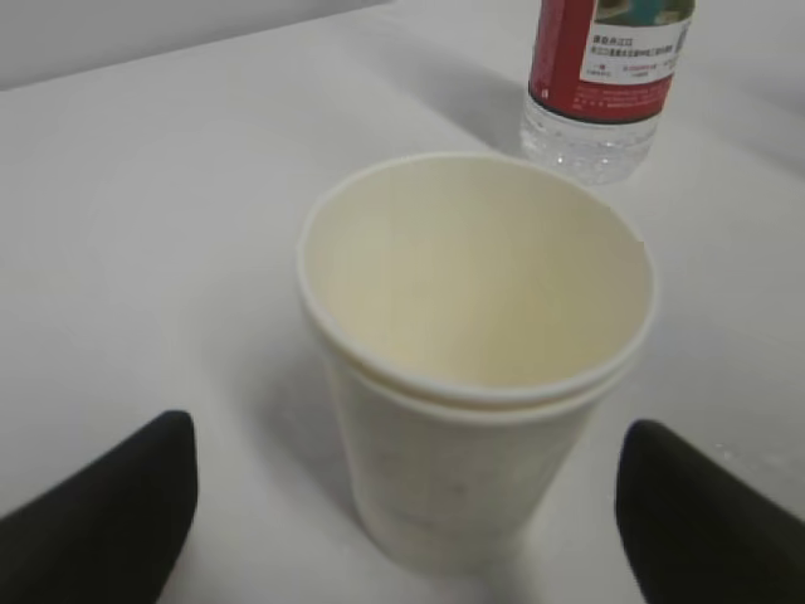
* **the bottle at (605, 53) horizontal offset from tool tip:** right by 8 cm
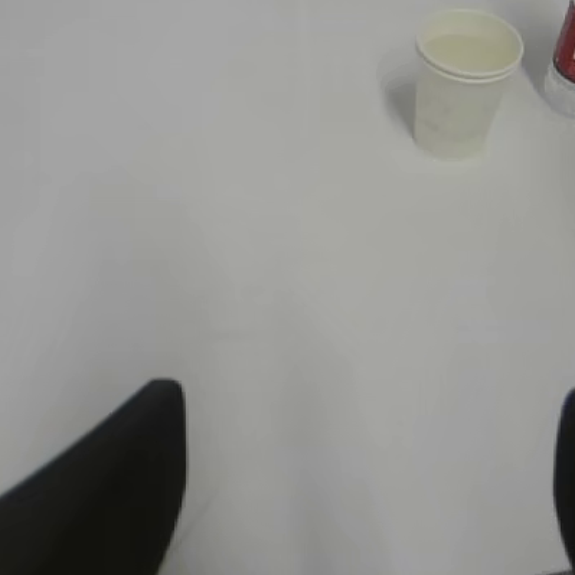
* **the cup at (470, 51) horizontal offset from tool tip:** right by 7 cm
